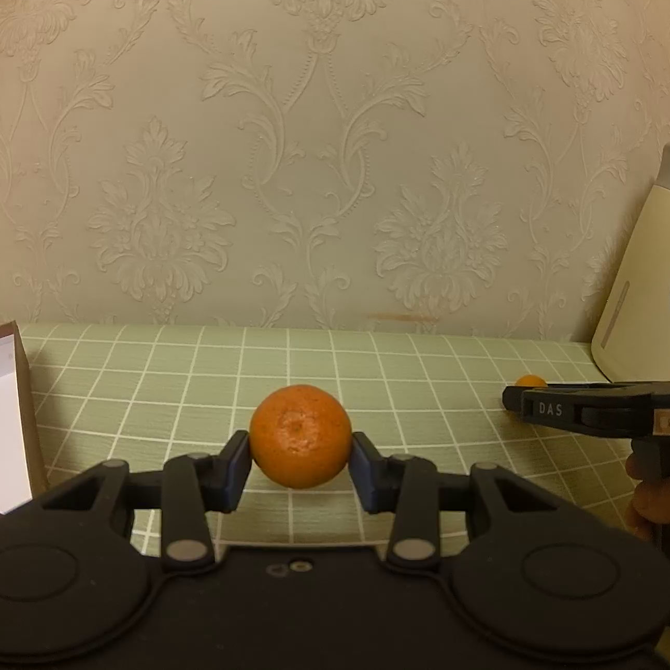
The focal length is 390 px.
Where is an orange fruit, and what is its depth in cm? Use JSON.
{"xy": [301, 430], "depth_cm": 13.6}
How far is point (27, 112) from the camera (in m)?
0.235
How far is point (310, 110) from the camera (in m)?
0.270
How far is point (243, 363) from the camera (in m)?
0.301
